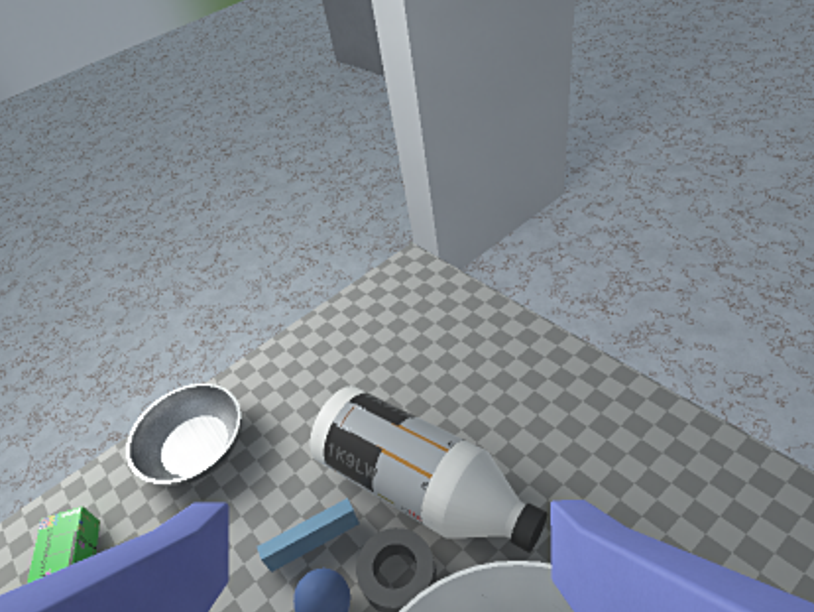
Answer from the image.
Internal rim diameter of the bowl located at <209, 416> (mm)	101
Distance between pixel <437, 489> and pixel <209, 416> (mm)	263
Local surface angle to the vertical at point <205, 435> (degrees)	90
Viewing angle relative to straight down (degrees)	47
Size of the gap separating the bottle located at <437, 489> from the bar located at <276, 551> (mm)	12
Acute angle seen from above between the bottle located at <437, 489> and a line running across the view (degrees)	34
